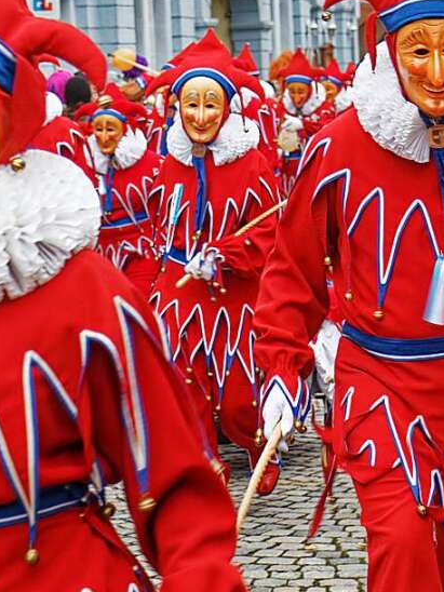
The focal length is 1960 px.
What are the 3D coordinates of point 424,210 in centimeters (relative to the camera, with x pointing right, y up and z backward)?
(49, 21, -473)

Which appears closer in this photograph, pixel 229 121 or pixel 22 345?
pixel 22 345

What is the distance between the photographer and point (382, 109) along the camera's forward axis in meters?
4.77

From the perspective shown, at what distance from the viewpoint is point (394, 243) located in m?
4.72

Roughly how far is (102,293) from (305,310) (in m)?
1.84

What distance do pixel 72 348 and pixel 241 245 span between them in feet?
18.9

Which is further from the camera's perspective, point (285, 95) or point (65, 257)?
point (285, 95)

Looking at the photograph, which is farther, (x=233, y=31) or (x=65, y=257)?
(x=233, y=31)

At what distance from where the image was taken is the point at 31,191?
3152 millimetres

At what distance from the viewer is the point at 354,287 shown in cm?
481

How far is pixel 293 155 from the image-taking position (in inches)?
668

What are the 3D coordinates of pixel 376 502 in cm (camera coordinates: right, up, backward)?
(36, -49, -460)

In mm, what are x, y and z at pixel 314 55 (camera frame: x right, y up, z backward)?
(1805, 4667, -38195)

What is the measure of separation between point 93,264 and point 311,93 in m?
16.9

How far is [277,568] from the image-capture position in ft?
23.9

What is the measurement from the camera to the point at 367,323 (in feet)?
15.6

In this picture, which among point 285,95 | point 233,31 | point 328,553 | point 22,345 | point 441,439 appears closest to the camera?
point 22,345

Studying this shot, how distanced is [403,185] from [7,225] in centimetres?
186

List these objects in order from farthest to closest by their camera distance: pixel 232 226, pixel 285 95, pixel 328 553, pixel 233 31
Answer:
1. pixel 233 31
2. pixel 285 95
3. pixel 232 226
4. pixel 328 553

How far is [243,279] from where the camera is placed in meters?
9.01

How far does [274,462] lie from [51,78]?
7.57 metres

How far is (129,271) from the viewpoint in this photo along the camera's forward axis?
11512 millimetres

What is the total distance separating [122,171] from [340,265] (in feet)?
24.4
